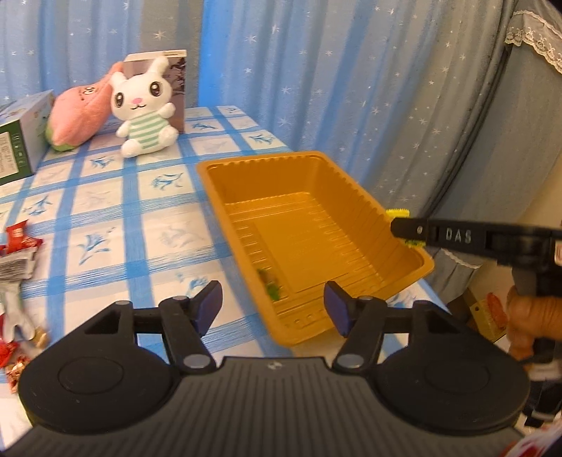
the spot at pixel (x=246, y=217) further than 0.3 metres from cam
(Y/N)
=> Y
Along the viewing direction, how far away is the spot at pixel (x=313, y=261), in m?
=> 0.343
Distance from camera to the spot at pixel (x=372, y=349): does it exceed 0.1 metres? (Y/N)
=> N
Is the gap between the camera and the spot at pixel (x=326, y=390) smaller than 0.12 metres? (Y/N)
=> Y
Is the gap between the camera and the spot at pixel (x=103, y=141) smaller than 1 metre? (Y/N)
=> Y
is the spot at pixel (x=119, y=215) more distant from the lens than the spot at pixel (x=231, y=103)
(Y/N)
=> N
